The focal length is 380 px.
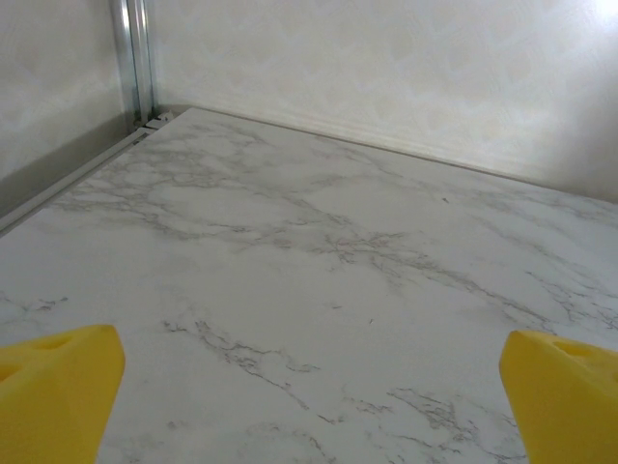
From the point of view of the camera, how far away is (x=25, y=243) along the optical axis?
0.873ft

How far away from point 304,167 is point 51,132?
26.5 cm

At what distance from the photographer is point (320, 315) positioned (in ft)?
0.83

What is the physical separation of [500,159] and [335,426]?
1.295 ft

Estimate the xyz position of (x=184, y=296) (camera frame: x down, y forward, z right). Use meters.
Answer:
(0.043, 0.249, -0.081)

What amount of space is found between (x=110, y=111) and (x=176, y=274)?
31.3 centimetres

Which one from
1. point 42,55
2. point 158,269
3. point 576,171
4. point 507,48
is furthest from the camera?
point 576,171

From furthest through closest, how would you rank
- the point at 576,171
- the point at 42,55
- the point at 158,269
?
the point at 576,171
the point at 42,55
the point at 158,269

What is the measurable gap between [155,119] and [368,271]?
0.37m

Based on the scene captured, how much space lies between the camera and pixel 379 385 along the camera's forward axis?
21.7 centimetres

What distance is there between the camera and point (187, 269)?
26.9cm

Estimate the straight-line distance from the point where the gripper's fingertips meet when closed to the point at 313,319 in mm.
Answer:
156

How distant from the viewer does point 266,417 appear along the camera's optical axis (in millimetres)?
194

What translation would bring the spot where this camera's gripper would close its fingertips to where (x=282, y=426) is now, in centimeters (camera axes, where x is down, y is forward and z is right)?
(7.0, 9.6, -1.4)

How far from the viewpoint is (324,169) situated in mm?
416

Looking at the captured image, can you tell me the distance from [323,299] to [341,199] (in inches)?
5.30

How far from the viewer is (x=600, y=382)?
0.07 m

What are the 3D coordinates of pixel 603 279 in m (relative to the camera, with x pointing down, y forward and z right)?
(0.043, 0.328, 0.259)

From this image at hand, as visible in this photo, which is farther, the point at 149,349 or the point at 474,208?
the point at 474,208

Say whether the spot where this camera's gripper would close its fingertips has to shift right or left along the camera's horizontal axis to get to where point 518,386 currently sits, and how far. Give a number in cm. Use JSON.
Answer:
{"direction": "right", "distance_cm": 4.8}

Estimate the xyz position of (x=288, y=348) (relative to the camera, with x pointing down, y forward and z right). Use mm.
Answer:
(71, 228, -12)

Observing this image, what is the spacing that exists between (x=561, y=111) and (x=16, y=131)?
1.834 ft

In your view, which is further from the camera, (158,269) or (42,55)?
(42,55)

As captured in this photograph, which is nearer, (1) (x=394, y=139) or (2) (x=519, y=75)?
(2) (x=519, y=75)

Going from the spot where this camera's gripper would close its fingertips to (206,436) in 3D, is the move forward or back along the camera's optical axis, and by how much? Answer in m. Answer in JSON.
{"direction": "forward", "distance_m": 0.087}

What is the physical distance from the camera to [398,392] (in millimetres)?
215

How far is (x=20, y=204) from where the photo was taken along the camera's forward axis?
12.44 inches
